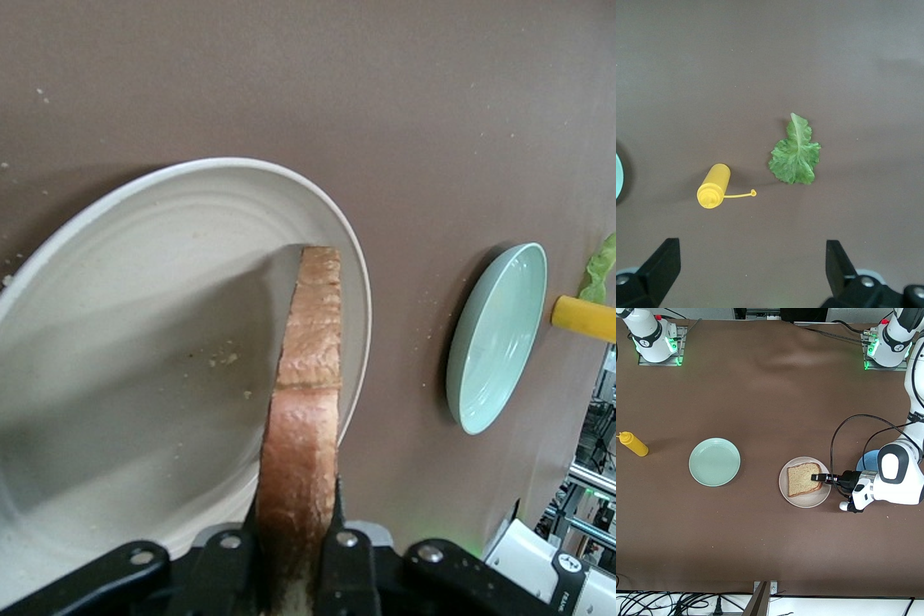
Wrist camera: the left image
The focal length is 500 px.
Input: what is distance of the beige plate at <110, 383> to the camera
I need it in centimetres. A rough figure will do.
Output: around 19 centimeters
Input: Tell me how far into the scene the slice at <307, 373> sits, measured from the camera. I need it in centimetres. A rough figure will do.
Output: around 14 centimeters
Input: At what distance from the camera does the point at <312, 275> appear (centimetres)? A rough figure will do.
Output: around 20 centimeters
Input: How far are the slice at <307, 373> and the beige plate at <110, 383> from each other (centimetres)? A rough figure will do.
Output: around 9 centimeters
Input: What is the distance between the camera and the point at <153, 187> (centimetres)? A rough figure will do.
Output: around 16 centimeters
